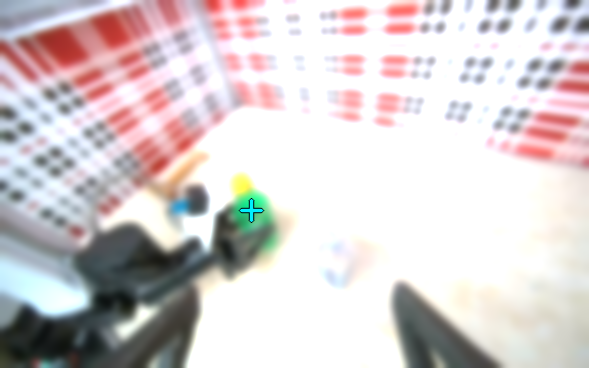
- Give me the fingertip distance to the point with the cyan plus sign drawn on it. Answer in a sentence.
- The distance separating the point with the cyan plus sign drawn on it from the fingertips is 10.9 inches.
